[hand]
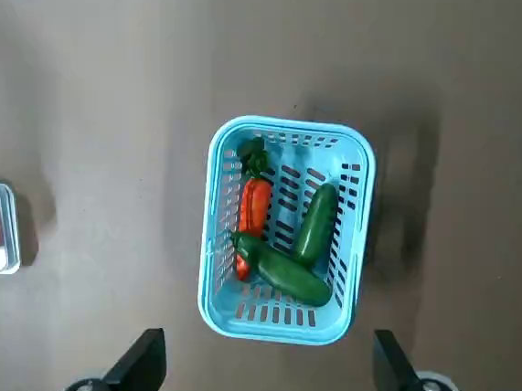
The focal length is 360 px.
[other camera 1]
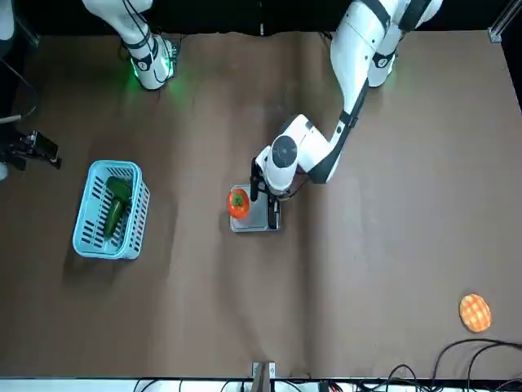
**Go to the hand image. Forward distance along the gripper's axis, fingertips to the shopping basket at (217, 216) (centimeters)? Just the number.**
29.0

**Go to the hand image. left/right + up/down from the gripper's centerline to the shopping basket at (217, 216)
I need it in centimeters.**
left by 8.5, then up by 1.1

